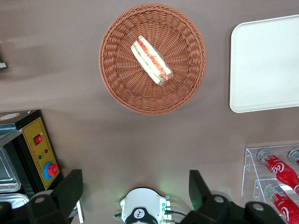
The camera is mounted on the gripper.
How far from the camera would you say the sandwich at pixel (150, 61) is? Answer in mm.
449 millimetres.

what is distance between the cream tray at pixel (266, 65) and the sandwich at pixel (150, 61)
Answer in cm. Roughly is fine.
About 36 centimetres, straight-line.

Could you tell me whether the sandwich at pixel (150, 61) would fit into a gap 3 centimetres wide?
No.

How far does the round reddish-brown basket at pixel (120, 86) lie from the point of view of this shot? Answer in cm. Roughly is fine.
It's about 55 centimetres away.

